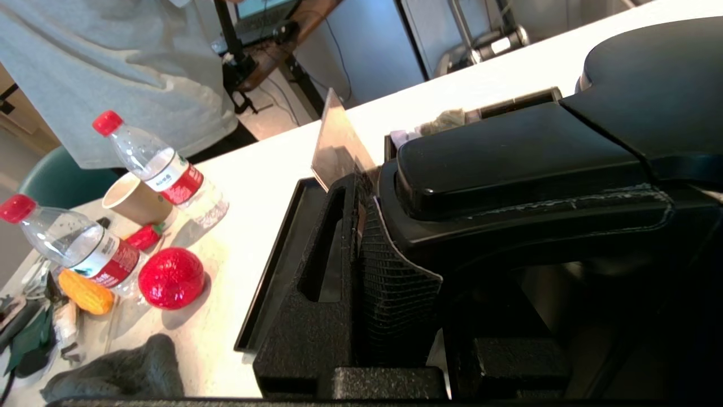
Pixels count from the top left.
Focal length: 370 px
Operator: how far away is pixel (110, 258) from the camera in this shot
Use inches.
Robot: 18.5
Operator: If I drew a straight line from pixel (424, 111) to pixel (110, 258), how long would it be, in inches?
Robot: 18.2
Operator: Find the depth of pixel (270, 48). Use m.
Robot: 1.162
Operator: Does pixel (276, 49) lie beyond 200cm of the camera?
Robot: no
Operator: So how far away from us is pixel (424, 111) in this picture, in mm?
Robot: 520
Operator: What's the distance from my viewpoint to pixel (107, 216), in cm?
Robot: 77.9
